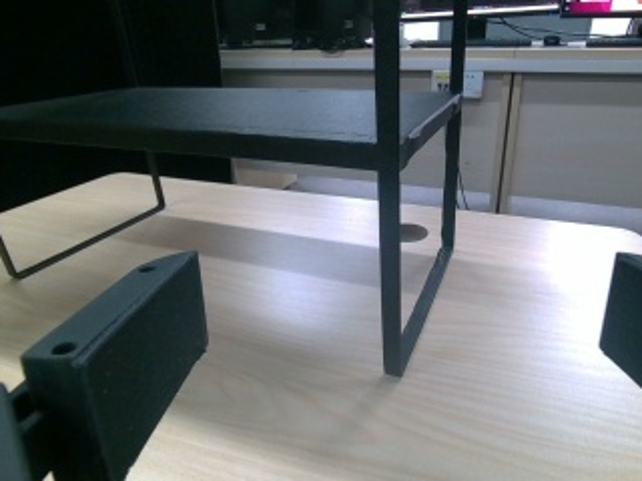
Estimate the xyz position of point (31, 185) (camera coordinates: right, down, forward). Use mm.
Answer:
(-744, -142, 1191)

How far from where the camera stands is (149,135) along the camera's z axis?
0.971 feet

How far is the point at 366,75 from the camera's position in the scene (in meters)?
1.784

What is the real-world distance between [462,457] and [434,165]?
67.52 inches

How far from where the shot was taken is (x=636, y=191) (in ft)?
5.027

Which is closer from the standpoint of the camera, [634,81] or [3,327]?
[3,327]

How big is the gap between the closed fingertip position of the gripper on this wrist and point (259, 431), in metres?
0.190

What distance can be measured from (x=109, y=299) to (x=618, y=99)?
1837 mm

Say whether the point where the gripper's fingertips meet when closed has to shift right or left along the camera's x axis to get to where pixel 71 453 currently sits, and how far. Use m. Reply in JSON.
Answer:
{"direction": "left", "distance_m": 0.056}

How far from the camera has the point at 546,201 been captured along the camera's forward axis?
1738 millimetres

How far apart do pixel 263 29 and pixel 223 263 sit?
1.960m

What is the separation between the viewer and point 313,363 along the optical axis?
31.2 cm

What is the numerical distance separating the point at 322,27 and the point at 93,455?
78.80 inches

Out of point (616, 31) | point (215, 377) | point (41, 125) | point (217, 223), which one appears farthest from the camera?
point (616, 31)

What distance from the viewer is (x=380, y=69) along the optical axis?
8.05 inches

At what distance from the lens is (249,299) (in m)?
0.397

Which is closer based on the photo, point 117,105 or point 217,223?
point 117,105

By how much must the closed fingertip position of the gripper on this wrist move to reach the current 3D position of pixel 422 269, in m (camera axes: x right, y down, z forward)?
(0.082, 0.020, 0.315)

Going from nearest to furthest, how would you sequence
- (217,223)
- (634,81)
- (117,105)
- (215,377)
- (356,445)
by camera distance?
(356,445)
(215,377)
(117,105)
(217,223)
(634,81)

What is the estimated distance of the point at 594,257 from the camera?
16.79 inches

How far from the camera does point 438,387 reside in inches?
11.03

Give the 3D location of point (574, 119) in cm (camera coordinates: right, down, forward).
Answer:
(95.0, -45.5, 154.3)

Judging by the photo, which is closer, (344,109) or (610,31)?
(344,109)

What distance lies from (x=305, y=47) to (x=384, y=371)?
6.246ft

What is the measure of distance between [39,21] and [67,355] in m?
1.381

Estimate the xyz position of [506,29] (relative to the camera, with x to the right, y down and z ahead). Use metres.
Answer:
(0.870, -0.993, 1.960)

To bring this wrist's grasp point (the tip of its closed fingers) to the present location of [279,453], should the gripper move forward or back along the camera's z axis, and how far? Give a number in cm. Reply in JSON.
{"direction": "forward", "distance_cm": 13.3}
